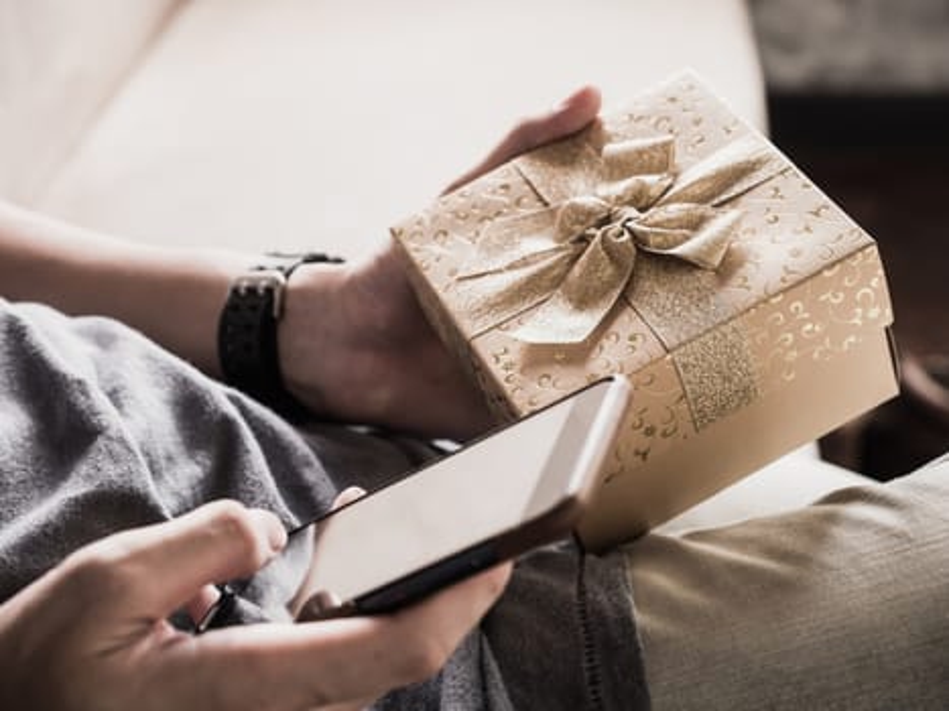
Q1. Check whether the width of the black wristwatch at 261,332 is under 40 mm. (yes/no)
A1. Yes.

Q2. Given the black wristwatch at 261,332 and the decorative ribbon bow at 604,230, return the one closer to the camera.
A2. In the depth comparison of the black wristwatch at 261,332 and the decorative ribbon bow at 604,230, the closer one is the decorative ribbon bow.

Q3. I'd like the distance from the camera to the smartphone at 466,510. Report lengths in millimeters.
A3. The smartphone at 466,510 lies at roughly 462 mm from the camera.

